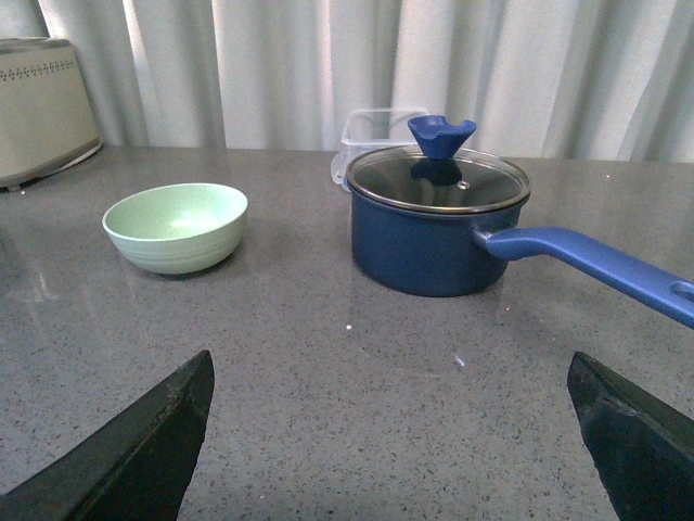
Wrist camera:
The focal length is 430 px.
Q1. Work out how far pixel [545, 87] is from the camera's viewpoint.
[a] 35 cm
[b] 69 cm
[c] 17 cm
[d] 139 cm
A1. [b]

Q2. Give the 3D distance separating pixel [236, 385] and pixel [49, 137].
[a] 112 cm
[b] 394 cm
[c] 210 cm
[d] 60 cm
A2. [d]

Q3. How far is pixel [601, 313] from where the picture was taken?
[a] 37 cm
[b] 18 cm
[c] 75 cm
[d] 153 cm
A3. [a]

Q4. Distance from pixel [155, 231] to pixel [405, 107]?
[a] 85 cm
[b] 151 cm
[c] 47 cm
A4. [c]

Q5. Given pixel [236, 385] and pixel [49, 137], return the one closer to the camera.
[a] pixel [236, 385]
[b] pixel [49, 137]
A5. [a]

